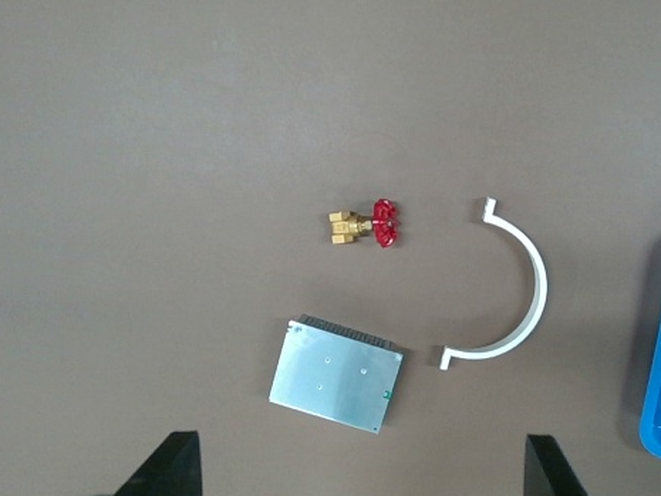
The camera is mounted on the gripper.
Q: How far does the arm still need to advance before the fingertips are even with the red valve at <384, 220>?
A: Measured along the approach axis, the fingertips are short of the red valve at <384, 220> by 16.6 in.
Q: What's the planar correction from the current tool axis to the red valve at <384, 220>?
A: The alignment correction needed for the red valve at <384, 220> in the gripper's own frame is 0.1 in left and 2.5 in up.
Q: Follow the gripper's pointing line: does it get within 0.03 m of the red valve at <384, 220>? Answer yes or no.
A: No
